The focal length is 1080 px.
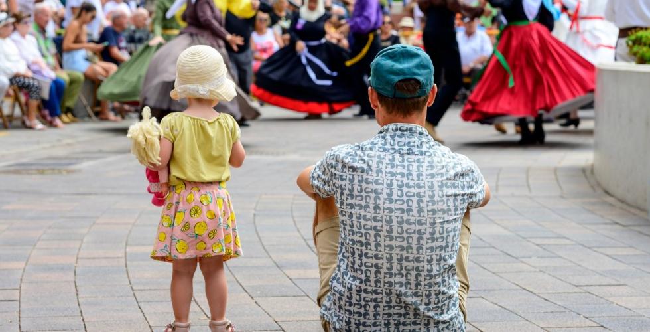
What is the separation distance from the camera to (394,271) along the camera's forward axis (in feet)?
10.0

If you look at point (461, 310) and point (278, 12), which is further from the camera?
point (278, 12)

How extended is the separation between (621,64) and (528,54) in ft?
8.08

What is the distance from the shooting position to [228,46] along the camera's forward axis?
40.0ft

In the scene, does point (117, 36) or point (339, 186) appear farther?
point (117, 36)

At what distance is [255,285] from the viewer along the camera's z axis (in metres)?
4.98

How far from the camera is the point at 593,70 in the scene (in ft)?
35.6

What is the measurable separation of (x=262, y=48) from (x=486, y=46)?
4.11 m

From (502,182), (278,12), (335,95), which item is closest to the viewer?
(502,182)

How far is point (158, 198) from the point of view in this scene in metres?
4.09

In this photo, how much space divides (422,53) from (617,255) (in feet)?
9.54

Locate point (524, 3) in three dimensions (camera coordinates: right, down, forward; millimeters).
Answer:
(1942, -1580, 10531)

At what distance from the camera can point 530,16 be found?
10.6m

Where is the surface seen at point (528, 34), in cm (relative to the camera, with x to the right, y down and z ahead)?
(201, -130, 1065)

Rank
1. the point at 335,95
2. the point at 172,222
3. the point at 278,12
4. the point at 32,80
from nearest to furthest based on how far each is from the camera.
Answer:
the point at 172,222
the point at 32,80
the point at 335,95
the point at 278,12

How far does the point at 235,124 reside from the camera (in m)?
4.14

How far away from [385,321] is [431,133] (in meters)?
7.82

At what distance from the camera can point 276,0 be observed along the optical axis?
19.1 meters

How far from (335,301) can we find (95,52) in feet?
41.2

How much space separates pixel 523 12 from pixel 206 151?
23.5 feet

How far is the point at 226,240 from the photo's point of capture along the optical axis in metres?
4.07

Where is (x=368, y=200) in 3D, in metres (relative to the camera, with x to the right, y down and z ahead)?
(0.12, 0.10, 3.05)

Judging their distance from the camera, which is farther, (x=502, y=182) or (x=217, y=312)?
(x=502, y=182)
